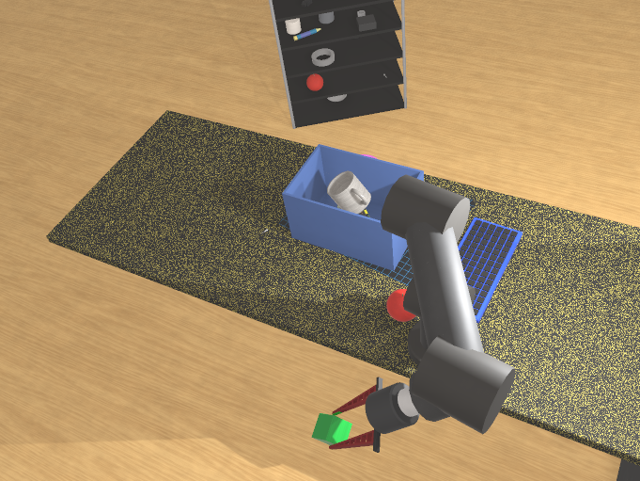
depth at the mug seen at (x=350, y=196) - 1.64 m.
which nearer point (x=446, y=295) or point (x=392, y=264) - Point (x=446, y=295).
front-most of the keyboard seen at (x=486, y=259), the cube seen at (x=331, y=429) - The cube.
